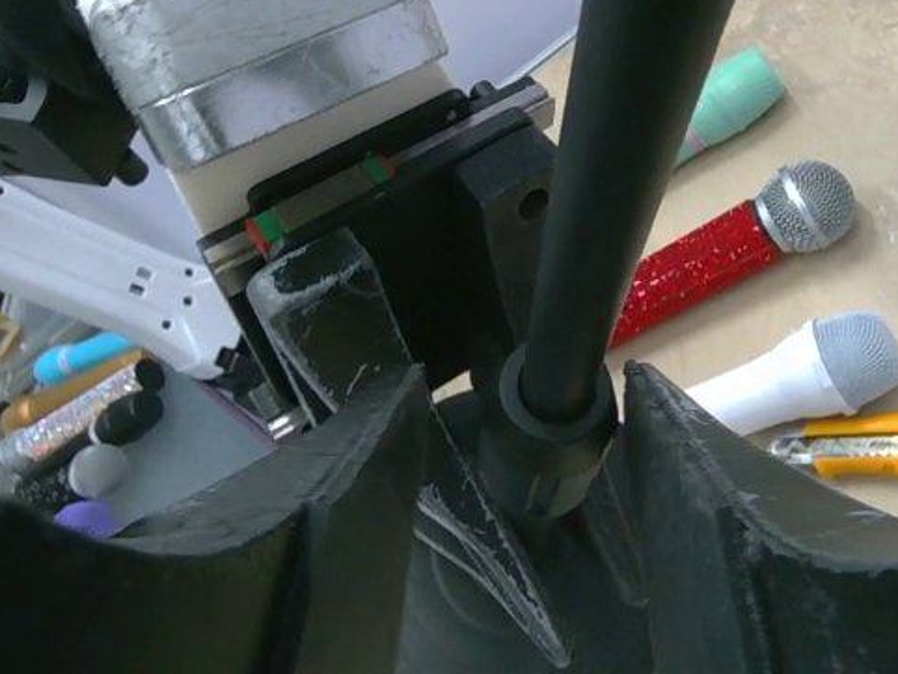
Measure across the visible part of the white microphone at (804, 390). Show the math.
Actual size ≈ 3.9 cm
Endpoints: (779, 344), (819, 415)
Apparent size = √((819 − 779)² + (415 − 344)²) = 81 px
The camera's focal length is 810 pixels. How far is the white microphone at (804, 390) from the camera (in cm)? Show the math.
Distance from the camera = focal length × actual size ÷ apparent size = 810 × 3.9 ÷ 81 = 39.0 cm
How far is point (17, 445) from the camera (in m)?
0.863
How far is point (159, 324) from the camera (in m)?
0.478
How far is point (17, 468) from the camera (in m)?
0.855
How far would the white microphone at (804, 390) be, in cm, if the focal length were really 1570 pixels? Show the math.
Distance from the camera = focal length × actual size ÷ apparent size = 1570 × 3.9 ÷ 81 = 75.6 cm
